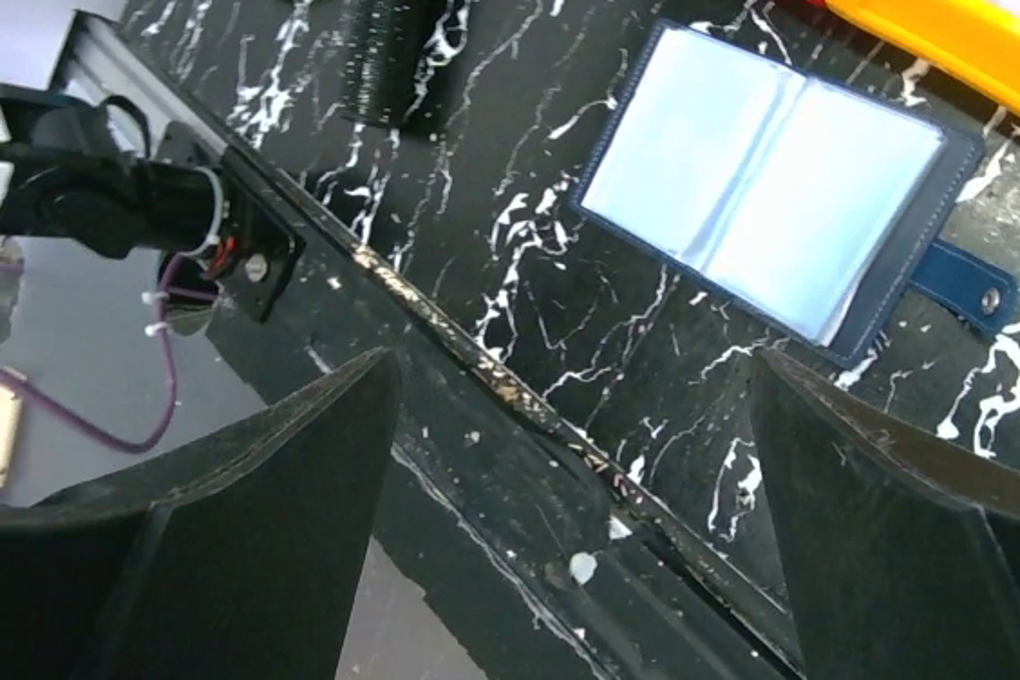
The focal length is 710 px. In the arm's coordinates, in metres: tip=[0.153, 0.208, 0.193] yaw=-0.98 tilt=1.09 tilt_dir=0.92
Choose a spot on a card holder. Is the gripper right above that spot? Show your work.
Card holder: at (780, 183)
Spot straight below the gripper: (799, 363)
Offset right in the picture ≈ -0.002 m
Offset up in the picture ≈ 0.076 m
Picture right, in the arm's axes = (cos(yaw), sin(yaw)) = (cos(-0.98), sin(-0.98)) = (0.557, -0.830)
Picture up, in the arm's axes = (-sin(yaw), cos(yaw)) = (0.830, 0.557)
Move = offset right × picture right + offset up × picture up = -0.002 × (0.557, -0.830) + 0.076 × (0.830, 0.557) = (0.062, 0.044) m
Target = tip + move = (0.153, 0.208) + (0.062, 0.044) = (0.215, 0.252) m
Length of the move = √(0.062² + 0.044²) = 0.076 m
Lined up (within 0.02 m)? 0.076 ≥ 0.02, so no
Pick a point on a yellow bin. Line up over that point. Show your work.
Yellow bin: at (977, 31)
Spot straight below the gripper: (799, 363)
Offset right in the picture ≈ 0.076 m
Offset up in the picture ≈ 0.112 m
Picture right, in the arm's axes = (cos(yaw), sin(yaw)) = (cos(-0.98), sin(-0.98)) = (0.557, -0.830)
Picture up, in the arm's axes = (-sin(yaw), cos(yaw)) = (0.830, 0.557)
Move = offset right × picture right + offset up × picture up = 0.076 × (0.557, -0.830) + 0.112 × (0.830, 0.557) = (0.135, -0.001) m
Target = tip + move = (0.153, 0.208) + (0.135, -0.001) = (0.288, 0.207) m
Length of the move = √(0.135² + (-0.001)²) = 0.135 m
Lined up already (within 0.02 m)? 0.135 ≥ 0.02, so no
